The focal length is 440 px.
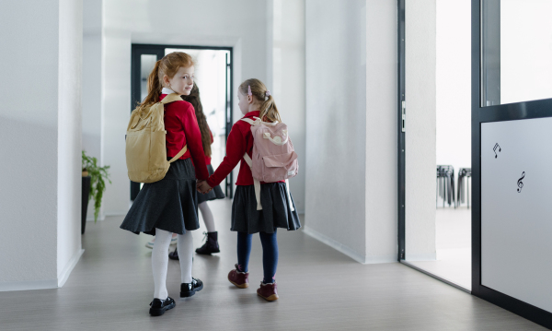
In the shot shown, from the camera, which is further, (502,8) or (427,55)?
(427,55)

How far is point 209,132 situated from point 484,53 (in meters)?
1.76

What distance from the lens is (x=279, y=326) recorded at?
1.81m

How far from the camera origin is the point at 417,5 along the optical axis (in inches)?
117

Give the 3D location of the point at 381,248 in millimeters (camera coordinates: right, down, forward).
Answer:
(718, 564, 2969)

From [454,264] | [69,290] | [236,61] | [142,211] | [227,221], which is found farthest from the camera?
[236,61]

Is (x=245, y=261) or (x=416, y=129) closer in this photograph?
(x=245, y=261)

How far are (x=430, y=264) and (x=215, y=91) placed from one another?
15.5ft

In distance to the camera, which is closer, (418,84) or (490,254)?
(490,254)

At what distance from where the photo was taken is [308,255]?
317 centimetres

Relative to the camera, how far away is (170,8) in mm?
5629

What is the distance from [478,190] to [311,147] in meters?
2.03

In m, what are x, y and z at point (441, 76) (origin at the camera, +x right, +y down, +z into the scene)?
(2.30, -1.23, 6.06)

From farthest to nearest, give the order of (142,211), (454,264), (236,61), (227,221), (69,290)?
(236,61) > (227,221) > (454,264) > (69,290) > (142,211)

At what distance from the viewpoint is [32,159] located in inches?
90.4

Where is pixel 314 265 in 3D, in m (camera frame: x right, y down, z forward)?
(0.25, 0.66, 2.87)

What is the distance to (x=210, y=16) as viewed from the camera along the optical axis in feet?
18.9

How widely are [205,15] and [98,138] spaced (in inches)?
83.0

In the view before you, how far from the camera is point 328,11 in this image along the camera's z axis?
361cm

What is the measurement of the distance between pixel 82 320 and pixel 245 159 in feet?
3.34

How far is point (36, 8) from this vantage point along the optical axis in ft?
7.50

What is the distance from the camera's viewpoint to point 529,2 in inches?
76.7

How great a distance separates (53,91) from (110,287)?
43.0 inches
